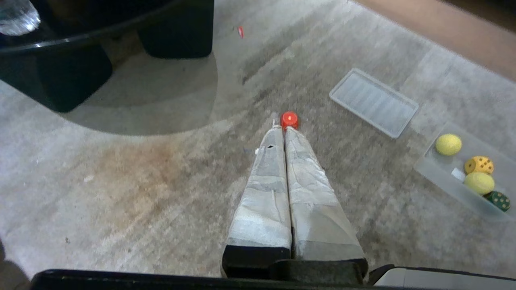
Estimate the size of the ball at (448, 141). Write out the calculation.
Actual size ≈ 6.6 cm
Edges: (448, 133), (448, 155)
Size in pixels = 155 − 133 = 22 px
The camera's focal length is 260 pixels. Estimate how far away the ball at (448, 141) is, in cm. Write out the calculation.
Distance from the camera = focal length × actual size / size in pixels = 260 × 6.6 / 22 = 78.0 cm
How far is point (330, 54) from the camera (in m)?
1.020
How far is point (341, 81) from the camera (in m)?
0.949
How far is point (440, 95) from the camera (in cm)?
94.2
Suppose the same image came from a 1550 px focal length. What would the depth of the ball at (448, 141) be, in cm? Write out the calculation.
Distance from the camera = focal length × actual size / size in pixels = 1550 × 6.6 / 22 = 465.0 cm
